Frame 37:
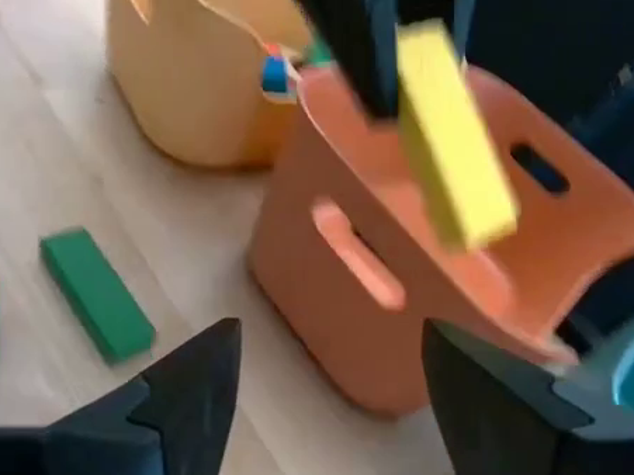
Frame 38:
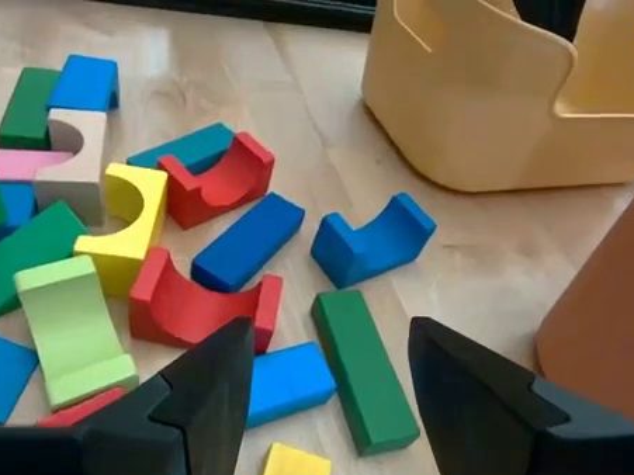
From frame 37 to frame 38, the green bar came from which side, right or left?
Left
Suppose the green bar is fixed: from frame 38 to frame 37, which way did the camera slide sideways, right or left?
Right
